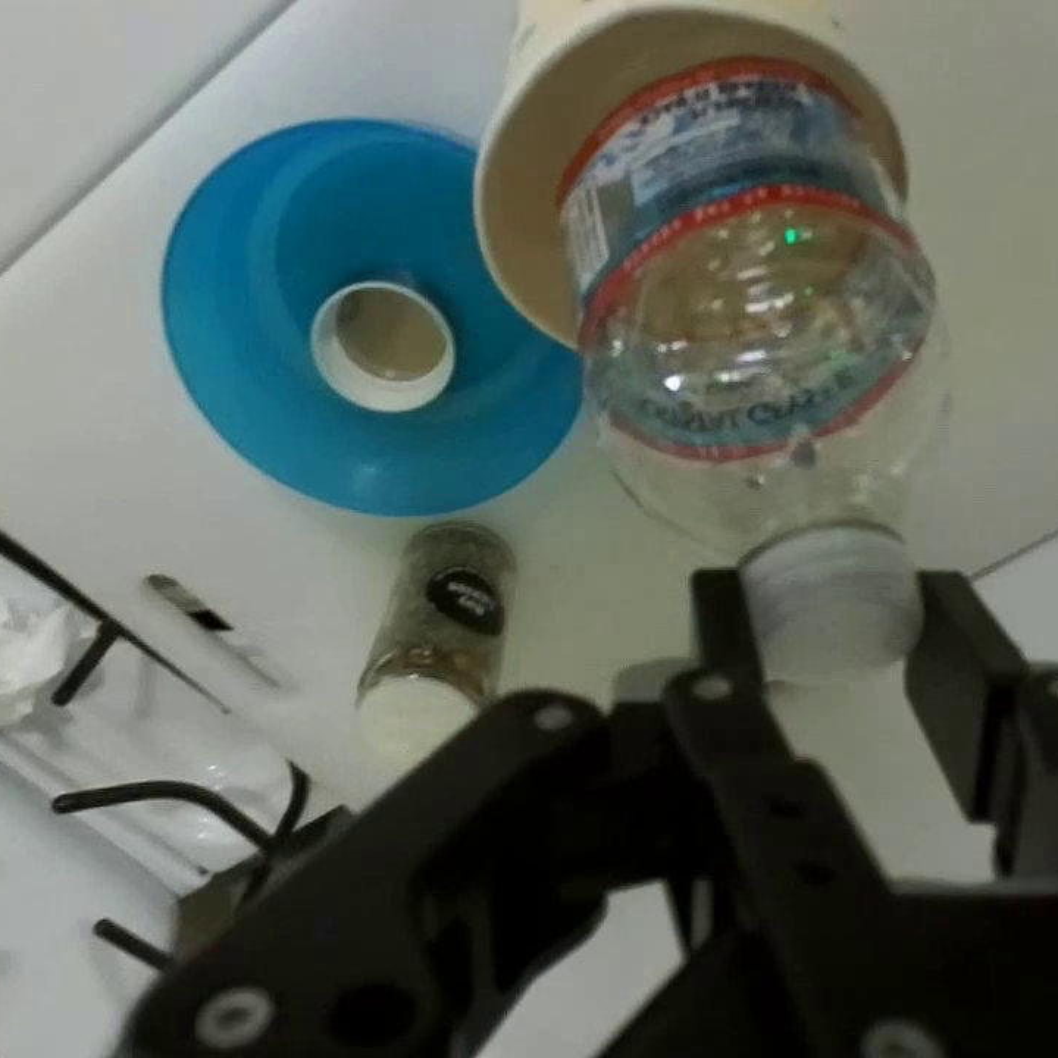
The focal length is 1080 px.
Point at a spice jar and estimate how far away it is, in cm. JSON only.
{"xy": [426, 685], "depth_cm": 32.4}
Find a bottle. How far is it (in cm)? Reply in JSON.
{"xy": [760, 343], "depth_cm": 16.2}
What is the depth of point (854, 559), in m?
0.16
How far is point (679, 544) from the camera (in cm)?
39.8
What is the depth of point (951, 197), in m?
0.33
